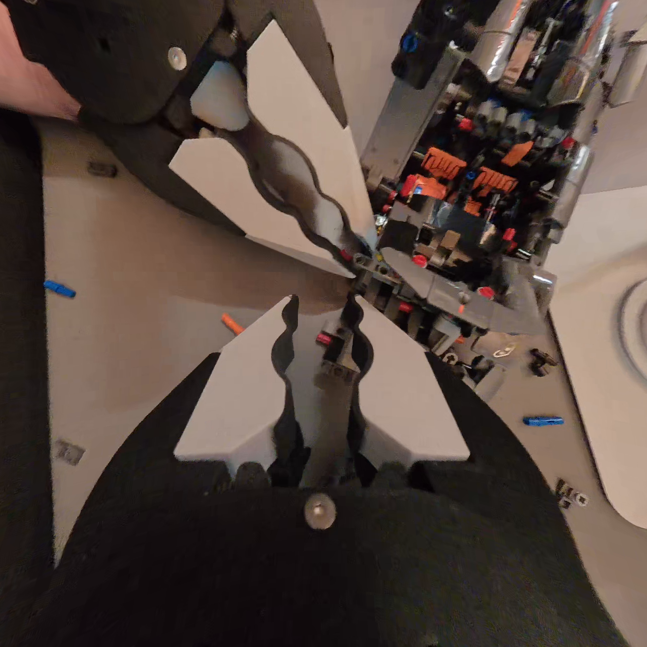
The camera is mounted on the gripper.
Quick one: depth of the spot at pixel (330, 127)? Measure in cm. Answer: 11.1cm
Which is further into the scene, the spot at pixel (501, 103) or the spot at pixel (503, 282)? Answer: the spot at pixel (501, 103)
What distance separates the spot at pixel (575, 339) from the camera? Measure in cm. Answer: 18.6cm
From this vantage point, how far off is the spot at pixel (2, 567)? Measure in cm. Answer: 13.3cm
